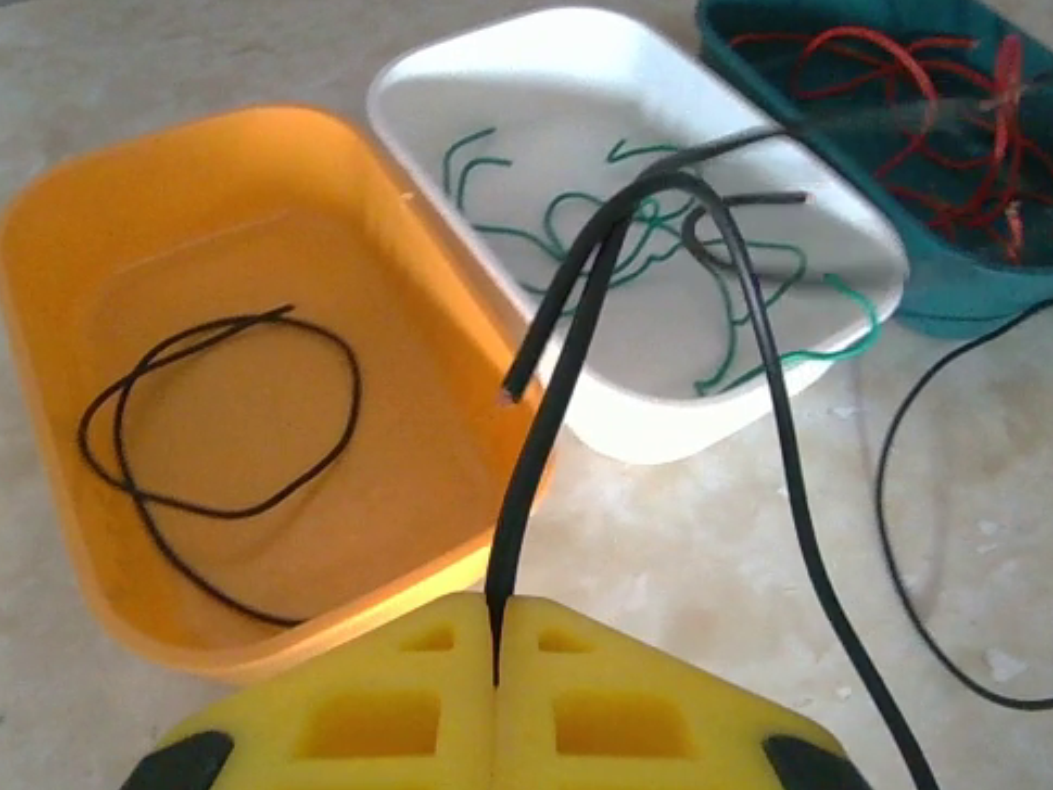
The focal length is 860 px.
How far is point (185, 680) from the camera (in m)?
0.302
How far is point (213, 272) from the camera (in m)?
0.412
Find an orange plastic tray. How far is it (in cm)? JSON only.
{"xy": [259, 207], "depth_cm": 42.6}
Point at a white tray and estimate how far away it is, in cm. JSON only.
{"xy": [569, 81], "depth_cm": 47.9}
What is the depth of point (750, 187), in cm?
42.1
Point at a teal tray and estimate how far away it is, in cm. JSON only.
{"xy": [960, 294], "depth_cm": 36.7}
